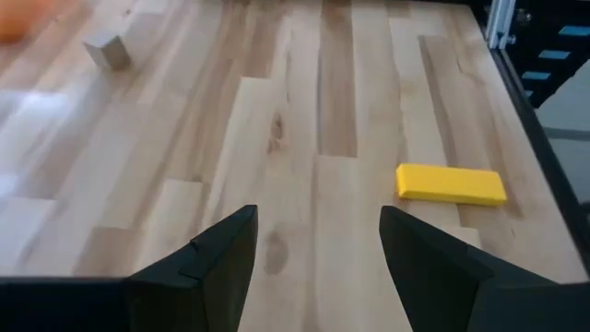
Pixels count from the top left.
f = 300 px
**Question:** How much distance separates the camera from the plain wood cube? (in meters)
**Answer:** Around 0.333 metres.

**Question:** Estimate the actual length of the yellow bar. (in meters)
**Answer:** Around 0.095 metres.

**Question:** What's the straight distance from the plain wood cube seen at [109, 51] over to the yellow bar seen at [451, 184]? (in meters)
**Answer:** Around 0.384 metres.

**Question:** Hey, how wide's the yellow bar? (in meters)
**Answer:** Around 0.032 metres.

